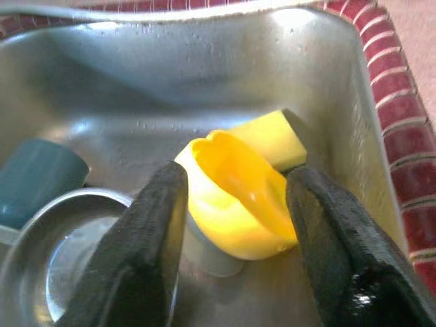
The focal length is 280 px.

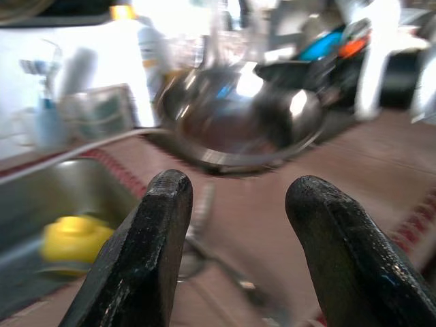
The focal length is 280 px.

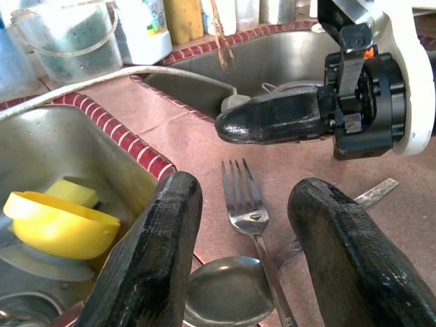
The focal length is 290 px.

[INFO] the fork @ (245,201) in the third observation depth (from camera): 19.4 centimeters.
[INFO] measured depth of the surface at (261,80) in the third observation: 62.9 centimeters.
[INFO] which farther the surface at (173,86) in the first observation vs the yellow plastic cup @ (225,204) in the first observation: The surface at (173,86) in the first observation.
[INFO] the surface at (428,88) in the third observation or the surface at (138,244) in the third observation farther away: The surface at (428,88) in the third observation.
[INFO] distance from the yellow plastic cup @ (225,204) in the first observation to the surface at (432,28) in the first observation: 15.7 centimeters.
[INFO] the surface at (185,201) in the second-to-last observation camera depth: 9.2 centimeters.
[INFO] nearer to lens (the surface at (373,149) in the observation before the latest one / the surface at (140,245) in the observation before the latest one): The surface at (140,245) in the observation before the latest one.
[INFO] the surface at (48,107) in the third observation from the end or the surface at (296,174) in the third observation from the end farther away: The surface at (48,107) in the third observation from the end.
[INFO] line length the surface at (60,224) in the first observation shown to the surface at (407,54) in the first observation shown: 26.7 centimeters.
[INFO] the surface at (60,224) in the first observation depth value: 22.3 centimeters.
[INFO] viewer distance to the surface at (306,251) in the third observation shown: 9.4 centimeters.
